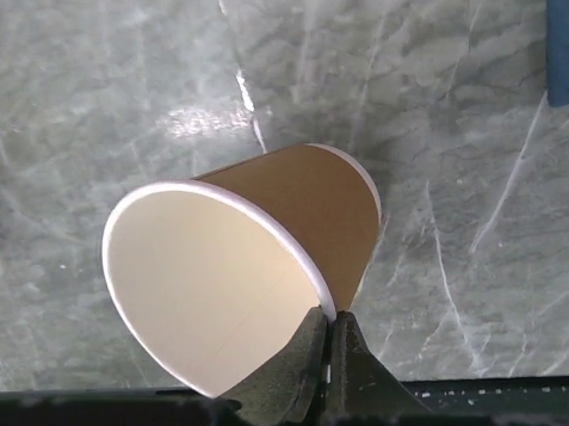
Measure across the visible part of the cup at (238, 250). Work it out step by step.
True span: about 11.3 cm
Edges: (127, 326), (361, 168)
Span in pixels = sqrt((361 - 127)^2 + (326 - 168)^2) = 282 px
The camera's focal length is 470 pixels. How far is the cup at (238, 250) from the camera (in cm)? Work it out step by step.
Distance = focal length * true span / span in pixels = 470 * 11.3 / 282 = 18.8 cm
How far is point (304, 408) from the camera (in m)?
0.073
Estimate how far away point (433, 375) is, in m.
0.316
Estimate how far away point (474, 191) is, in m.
0.231
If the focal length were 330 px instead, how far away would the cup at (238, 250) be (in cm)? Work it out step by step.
Distance = focal length * true span / span in pixels = 330 * 11.3 / 282 = 13.2 cm
